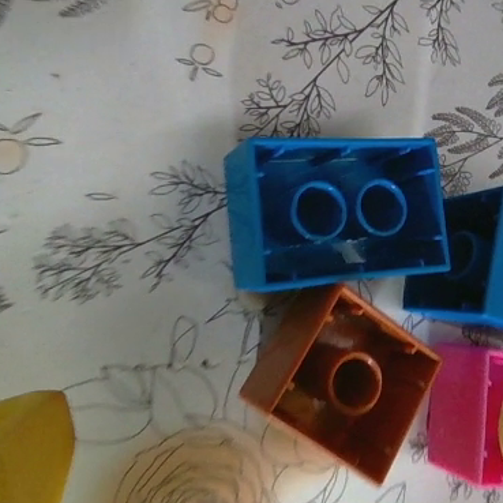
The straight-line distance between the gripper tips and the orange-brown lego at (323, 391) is 0.02 m.
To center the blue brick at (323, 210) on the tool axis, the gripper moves 0.01 m to the right and 0.02 m up.
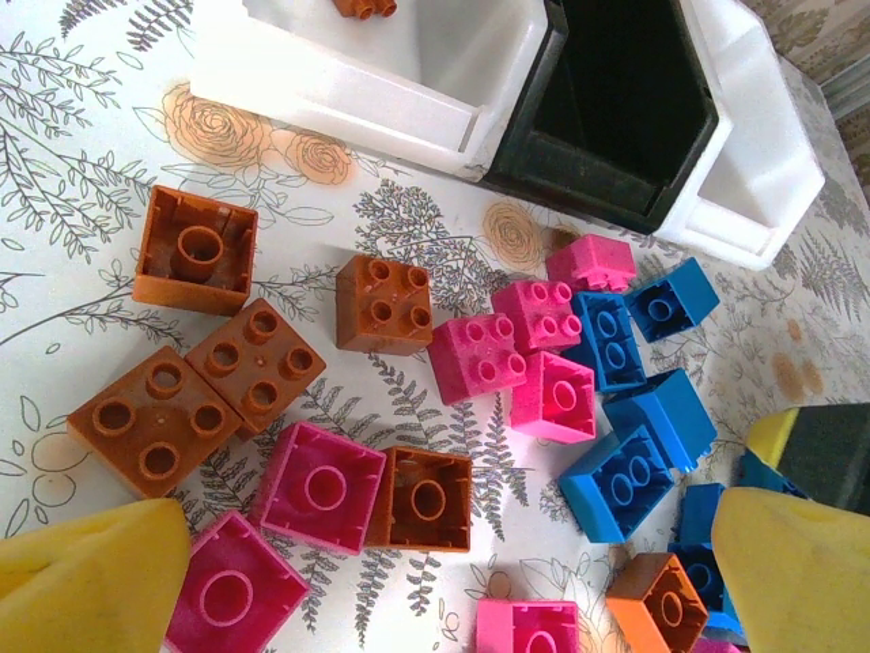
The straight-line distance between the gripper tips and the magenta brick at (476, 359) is 0.12 m.
